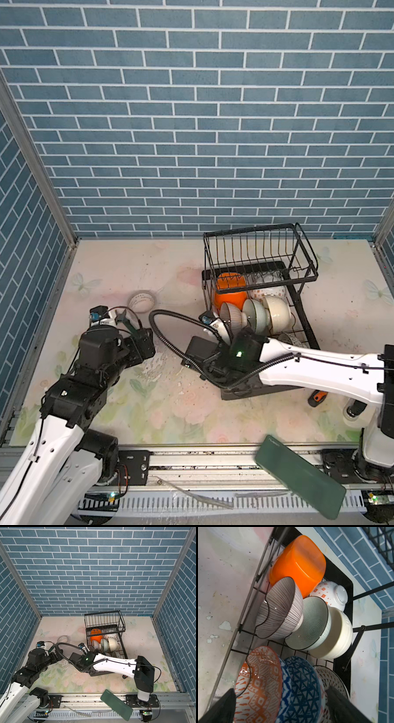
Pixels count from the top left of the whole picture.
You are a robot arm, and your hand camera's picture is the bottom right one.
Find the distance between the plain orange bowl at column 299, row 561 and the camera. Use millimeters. 200
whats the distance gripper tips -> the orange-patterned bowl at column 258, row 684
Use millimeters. 105
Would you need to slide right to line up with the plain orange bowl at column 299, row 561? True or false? True.
